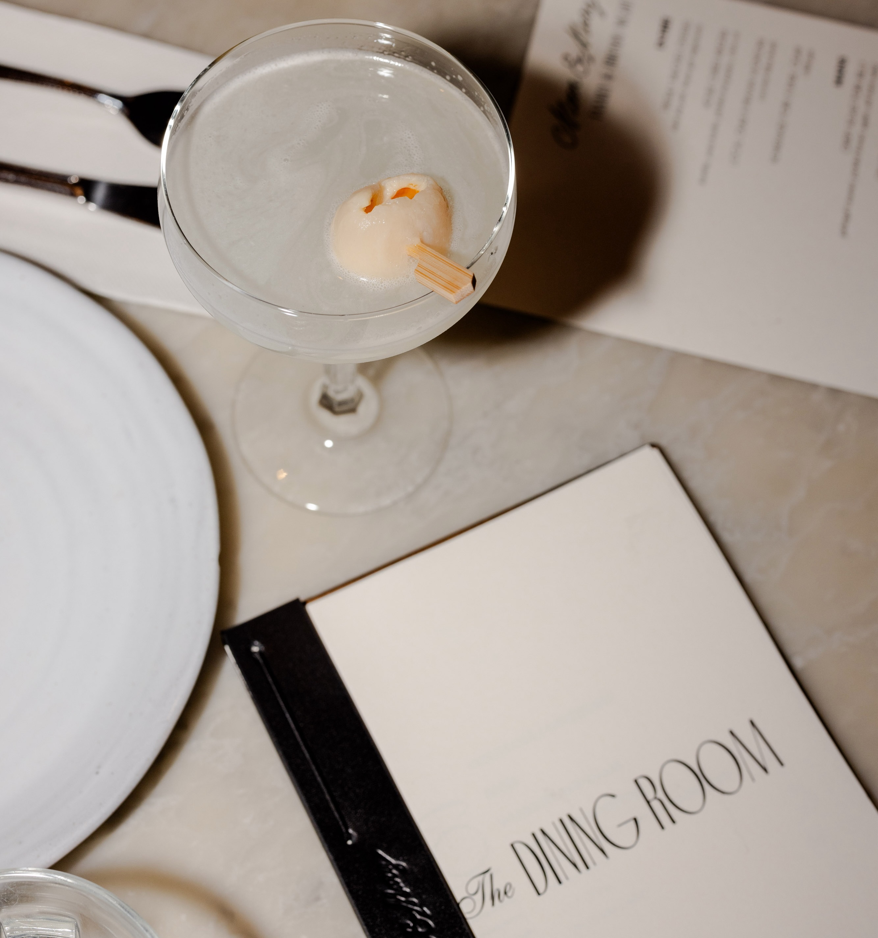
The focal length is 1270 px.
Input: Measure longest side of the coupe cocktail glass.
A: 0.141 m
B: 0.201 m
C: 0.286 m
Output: A
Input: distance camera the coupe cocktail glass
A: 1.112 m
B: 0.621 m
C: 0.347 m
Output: C
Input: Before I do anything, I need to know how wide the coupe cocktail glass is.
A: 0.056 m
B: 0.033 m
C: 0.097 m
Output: C
